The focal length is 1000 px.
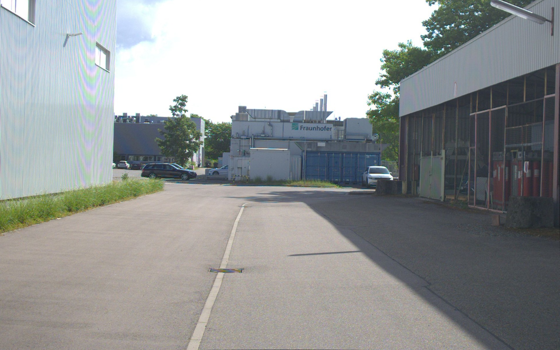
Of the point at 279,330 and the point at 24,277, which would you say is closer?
the point at 279,330

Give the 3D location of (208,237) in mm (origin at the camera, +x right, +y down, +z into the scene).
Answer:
(-1452, 1370, 20752)

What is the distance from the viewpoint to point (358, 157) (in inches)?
3089

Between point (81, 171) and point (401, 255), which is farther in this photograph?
point (81, 171)

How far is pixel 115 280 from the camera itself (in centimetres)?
1282

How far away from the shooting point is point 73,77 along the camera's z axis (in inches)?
1466

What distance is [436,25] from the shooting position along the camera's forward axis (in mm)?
54312

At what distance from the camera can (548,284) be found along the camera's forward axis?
12.6 meters

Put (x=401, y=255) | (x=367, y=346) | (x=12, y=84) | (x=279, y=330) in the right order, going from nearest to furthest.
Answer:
1. (x=367, y=346)
2. (x=279, y=330)
3. (x=401, y=255)
4. (x=12, y=84)

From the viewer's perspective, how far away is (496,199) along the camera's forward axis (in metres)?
31.7

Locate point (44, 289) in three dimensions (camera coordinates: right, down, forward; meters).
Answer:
(-2.71, 1.36, 11.58)

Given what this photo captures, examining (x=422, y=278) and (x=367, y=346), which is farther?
(x=422, y=278)

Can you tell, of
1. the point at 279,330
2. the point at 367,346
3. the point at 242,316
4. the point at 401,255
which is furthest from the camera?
the point at 401,255

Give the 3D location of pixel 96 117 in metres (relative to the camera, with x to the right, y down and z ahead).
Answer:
(-7.69, -2.28, 42.33)

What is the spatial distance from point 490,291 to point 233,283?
3.46 meters

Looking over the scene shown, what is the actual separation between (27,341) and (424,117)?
42815 mm

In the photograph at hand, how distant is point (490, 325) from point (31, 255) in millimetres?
8311

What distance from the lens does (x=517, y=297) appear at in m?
11.3

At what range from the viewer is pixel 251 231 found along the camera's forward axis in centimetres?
2300

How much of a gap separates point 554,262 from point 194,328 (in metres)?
7.83

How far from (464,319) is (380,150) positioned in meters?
69.1

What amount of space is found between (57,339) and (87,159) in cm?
3258

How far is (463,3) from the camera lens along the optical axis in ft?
187
